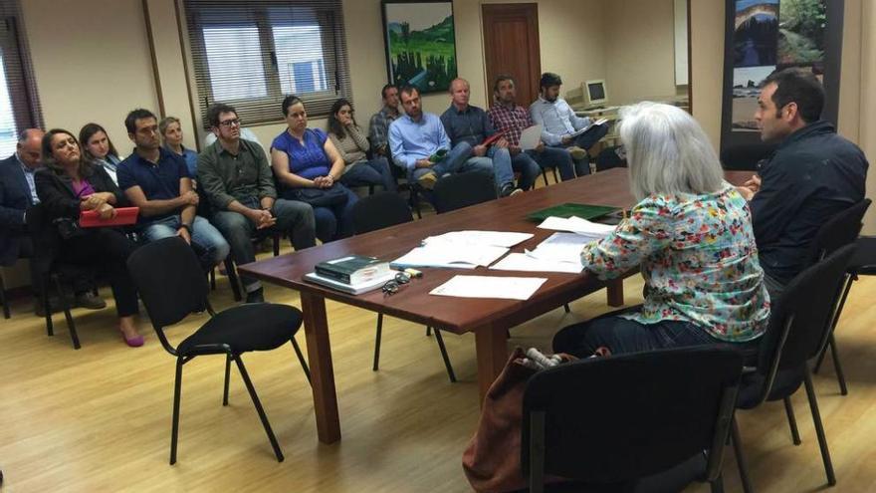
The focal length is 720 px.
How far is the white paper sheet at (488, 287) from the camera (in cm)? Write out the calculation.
Endpoints: (429, 293), (547, 279)
Physical size ≈ 33.2 cm
Size in pixels = √((547 - 429)² + (293 - 279)²) = 119 px
Distance from the camera = focal length × physical size / size in pixels = 720 × 33.2 / 119 = 200.9 cm
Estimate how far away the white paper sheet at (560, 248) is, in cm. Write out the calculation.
Endpoints: (526, 253), (594, 238)
Physical size ≈ 22.8 cm
Size in pixels = √((594 - 526)² + (253 - 238)²) = 70 px
Distance from the camera = focal length × physical size / size in pixels = 720 × 22.8 / 70 = 234.5 cm
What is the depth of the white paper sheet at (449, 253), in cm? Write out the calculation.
Endpoints: (390, 264), (508, 249)
Physical size ≈ 38.6 cm
Size in pixels = √((508 - 390)² + (264 - 249)²) = 119 px
Distance from the camera = focal length × physical size / size in pixels = 720 × 38.6 / 119 = 233.5 cm
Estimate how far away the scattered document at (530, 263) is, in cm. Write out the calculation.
Endpoints: (494, 263), (582, 267)
Physical size ≈ 26.8 cm
Size in pixels = √((582 - 494)² + (267 - 263)²) = 88 px
Distance from the camera = focal length × physical size / size in pixels = 720 × 26.8 / 88 = 219.3 cm
